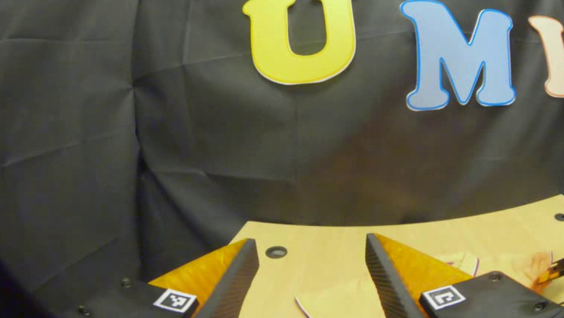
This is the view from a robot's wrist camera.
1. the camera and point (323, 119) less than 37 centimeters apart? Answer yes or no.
no
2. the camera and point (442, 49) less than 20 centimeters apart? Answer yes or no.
no
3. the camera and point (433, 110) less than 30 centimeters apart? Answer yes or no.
no
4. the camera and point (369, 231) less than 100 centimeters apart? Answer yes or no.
yes
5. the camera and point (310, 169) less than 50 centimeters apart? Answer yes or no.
no
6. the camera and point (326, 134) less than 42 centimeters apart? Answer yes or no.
no
